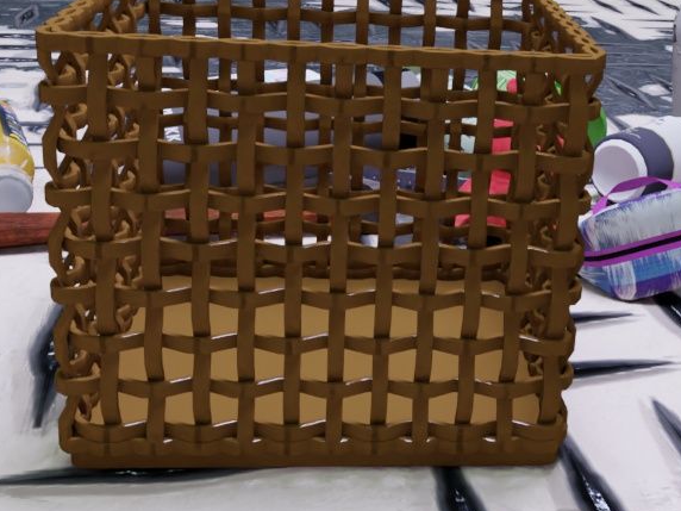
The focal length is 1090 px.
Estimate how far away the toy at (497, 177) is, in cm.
84.6
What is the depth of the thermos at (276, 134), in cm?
91.0
